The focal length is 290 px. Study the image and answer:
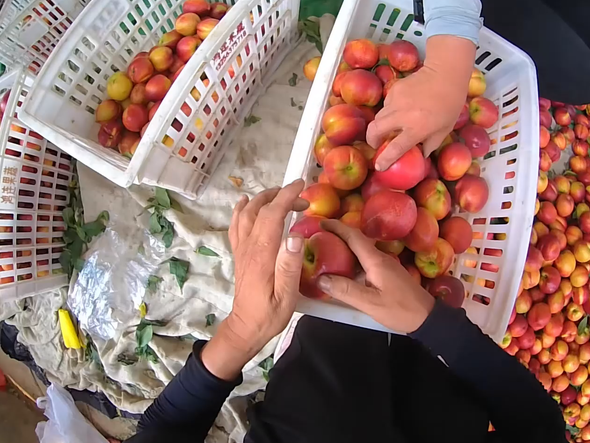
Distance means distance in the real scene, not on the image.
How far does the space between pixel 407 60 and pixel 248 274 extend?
1.416ft

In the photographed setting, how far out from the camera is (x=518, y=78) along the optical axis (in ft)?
1.165

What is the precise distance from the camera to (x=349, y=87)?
0.421m

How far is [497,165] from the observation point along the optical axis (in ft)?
1.344

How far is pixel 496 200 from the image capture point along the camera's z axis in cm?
39.6

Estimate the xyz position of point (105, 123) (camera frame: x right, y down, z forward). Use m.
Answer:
(-0.420, -0.221, 0.508)

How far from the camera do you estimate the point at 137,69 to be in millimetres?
481

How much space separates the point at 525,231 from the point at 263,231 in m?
0.361

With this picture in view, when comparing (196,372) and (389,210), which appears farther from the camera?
(389,210)

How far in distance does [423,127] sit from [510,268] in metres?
0.240

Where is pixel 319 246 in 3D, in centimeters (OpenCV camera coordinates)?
(2.5, 2.5, 28.8)

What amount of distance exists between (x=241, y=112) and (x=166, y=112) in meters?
0.310

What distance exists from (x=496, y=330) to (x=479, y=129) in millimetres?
343

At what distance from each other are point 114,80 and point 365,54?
51.3cm

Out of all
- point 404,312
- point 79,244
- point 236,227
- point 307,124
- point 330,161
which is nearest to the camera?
point 404,312

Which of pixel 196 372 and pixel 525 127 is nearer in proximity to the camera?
pixel 196 372

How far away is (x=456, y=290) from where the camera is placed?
1.251 feet

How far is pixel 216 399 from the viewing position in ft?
0.870

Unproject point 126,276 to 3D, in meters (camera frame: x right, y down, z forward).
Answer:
(-0.408, 0.125, 0.597)

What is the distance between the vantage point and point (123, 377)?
554mm

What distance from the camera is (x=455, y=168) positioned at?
413 millimetres

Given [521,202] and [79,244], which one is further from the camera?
[79,244]

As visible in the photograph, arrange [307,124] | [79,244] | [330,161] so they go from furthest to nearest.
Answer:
[79,244] > [330,161] > [307,124]
